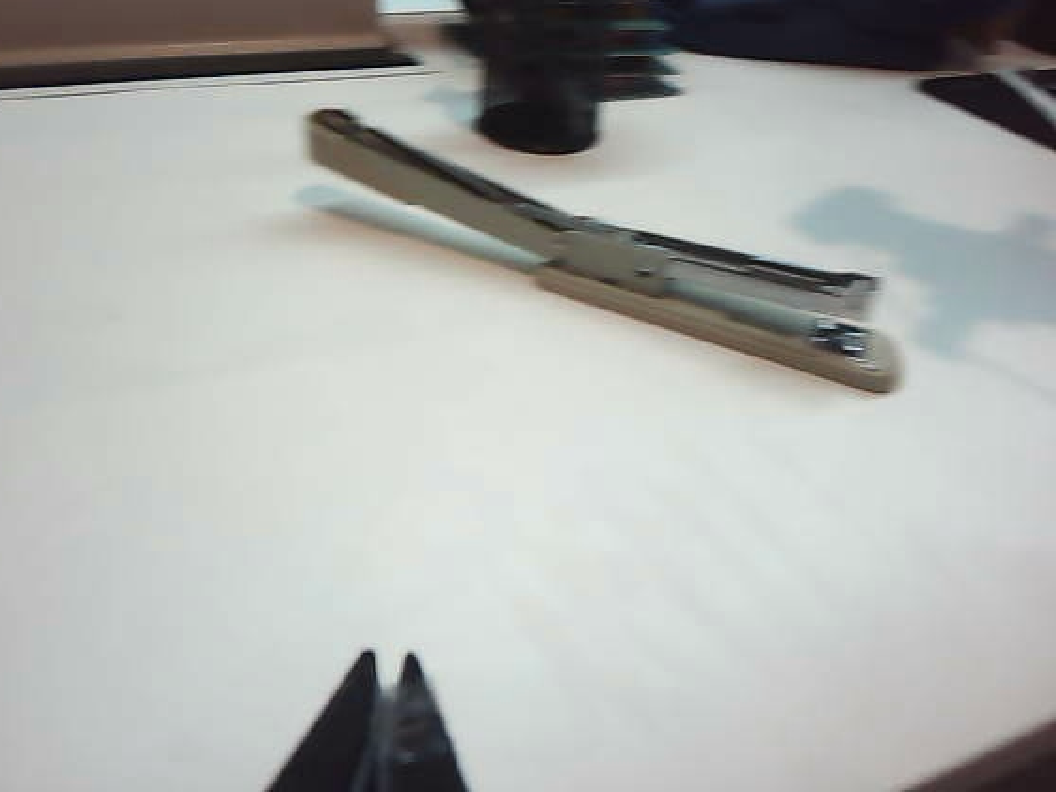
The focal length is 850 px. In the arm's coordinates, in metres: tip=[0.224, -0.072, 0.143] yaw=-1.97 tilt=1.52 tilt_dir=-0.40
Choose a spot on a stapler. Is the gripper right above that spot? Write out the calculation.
Stapler: at (774, 311)
Where the gripper would land: below the picture
Error right in the picture ≈ 0.140 m
Error up in the picture ≈ 0.261 m
Picture right, in the arm's axes = (cos(yaw), sin(yaw)) = (cos(-1.97), sin(-1.97)) = (-0.389, -0.921)
Picture up, in the arm's axes = (-sin(yaw), cos(yaw)) = (0.921, -0.389)
Move = error right × picture right + error up × picture up = 0.140 × (-0.389, -0.921) + 0.261 × (0.921, -0.389) = (0.186, -0.230) m
Target = tip + move = (0.224, -0.072) + (0.186, -0.230) = (0.410, -0.302) m
Length of the move = √(0.186² + (-0.230)²) = 0.296 m
Lined up (within 0.02 m)? 0.296 ≥ 0.02, so no
